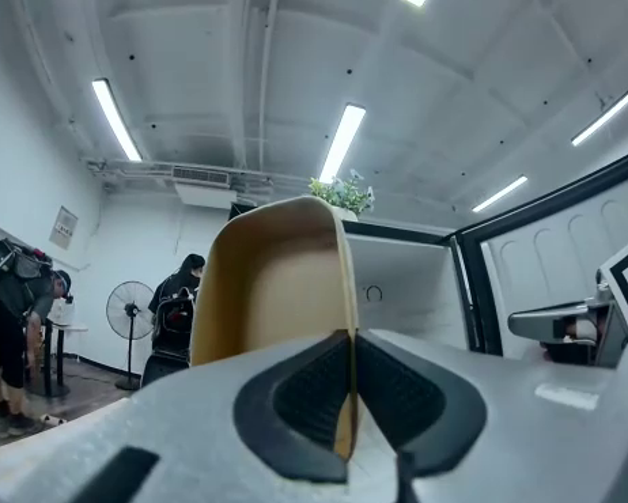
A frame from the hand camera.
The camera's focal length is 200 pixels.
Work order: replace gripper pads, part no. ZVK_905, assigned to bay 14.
Work out how far the spot at column 224, row 204 is from the camera's viewpoint. Reply in plain English.
The distance from the camera to the spot at column 224, row 204 is 3.30 metres.
What's the camera depth reading for the spot at column 272, row 283? Reply in plain English.
The camera is separated from the spot at column 272, row 283 by 0.18 metres.
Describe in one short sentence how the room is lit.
Bright, elongated lights on the ceiling light the room.
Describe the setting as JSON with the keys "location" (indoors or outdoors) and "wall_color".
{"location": "indoors", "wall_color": "white"}
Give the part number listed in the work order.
ZVK_905
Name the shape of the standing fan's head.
Round
Could you check which is nearer to the camera, the spot at column 442, row 139 or the spot at column 216, row 91? Reply in plain English.
Out of the spot at column 442, row 139 and the spot at column 216, row 91, closest to the camera is the spot at column 216, row 91.
Can you tell how far the spot at column 258, row 147 is from the camera? Reply in plain English.
Measured from the camera, the spot at column 258, row 147 is 2.81 metres away.
